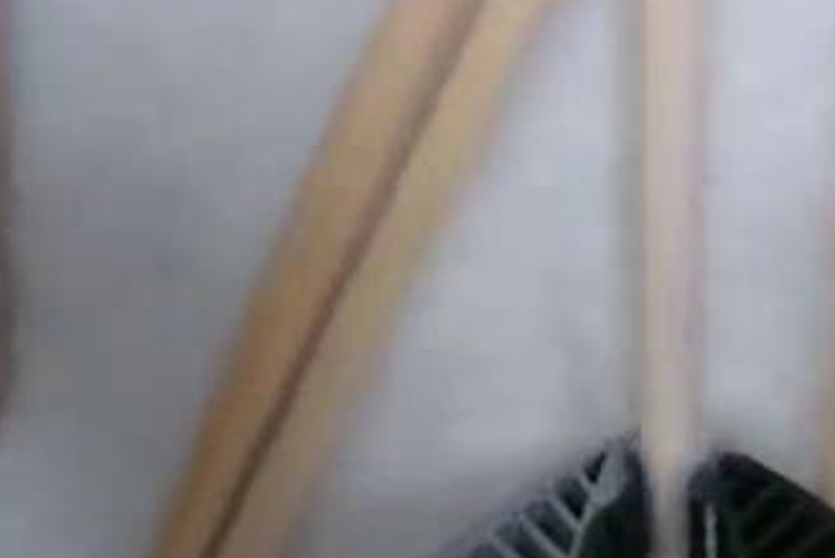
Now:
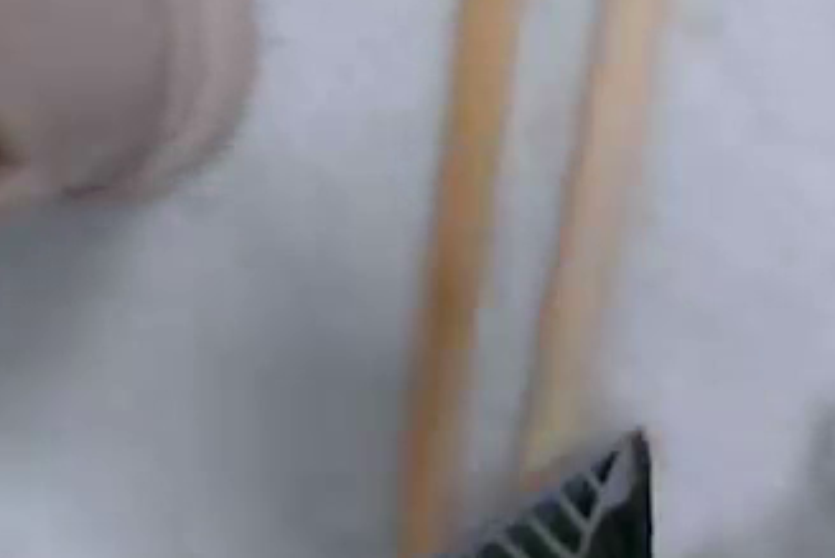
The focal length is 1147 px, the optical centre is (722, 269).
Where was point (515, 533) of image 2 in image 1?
on the gripper
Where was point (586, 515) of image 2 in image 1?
on the gripper
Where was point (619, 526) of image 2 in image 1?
on the gripper
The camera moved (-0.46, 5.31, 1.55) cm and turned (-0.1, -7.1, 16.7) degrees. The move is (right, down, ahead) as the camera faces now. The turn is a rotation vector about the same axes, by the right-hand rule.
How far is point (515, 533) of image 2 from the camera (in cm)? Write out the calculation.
In image 1: it moves with the camera, so can't triangulate
Depth ≈ 11.0 cm
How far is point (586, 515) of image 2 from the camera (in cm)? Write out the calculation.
In image 1: it moves with the camera, so can't triangulate
Depth ≈ 11.6 cm
